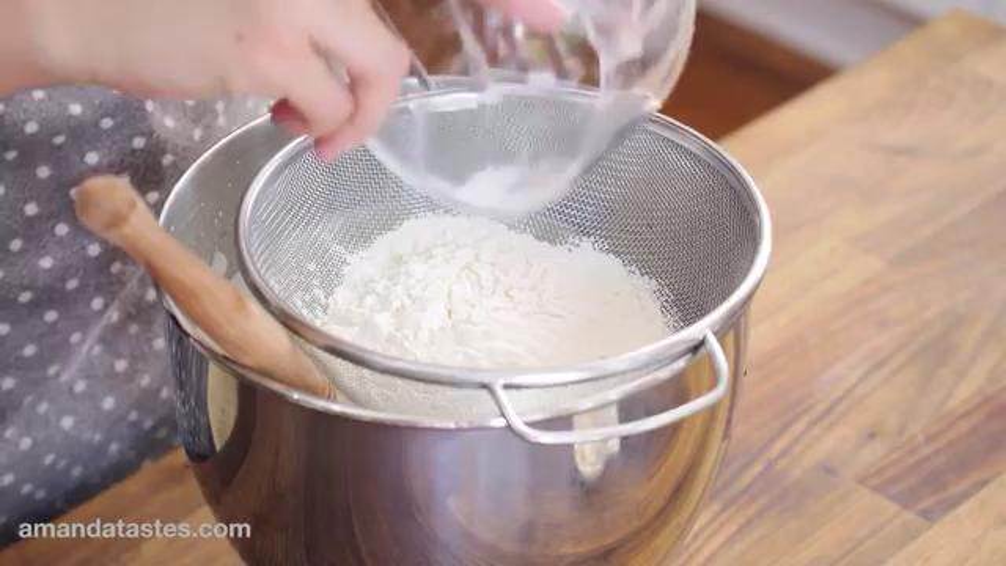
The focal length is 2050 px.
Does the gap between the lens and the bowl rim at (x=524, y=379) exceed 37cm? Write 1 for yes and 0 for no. 1
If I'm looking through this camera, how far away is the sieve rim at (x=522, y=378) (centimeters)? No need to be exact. 72cm.
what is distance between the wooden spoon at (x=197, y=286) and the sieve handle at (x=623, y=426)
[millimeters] About 158mm, straight-line.
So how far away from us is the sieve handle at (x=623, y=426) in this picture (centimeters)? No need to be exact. Estimated at 72cm.
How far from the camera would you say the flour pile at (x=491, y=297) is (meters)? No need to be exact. About 0.87m from the camera.
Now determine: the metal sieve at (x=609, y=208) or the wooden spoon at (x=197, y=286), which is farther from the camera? The farther one is the metal sieve.
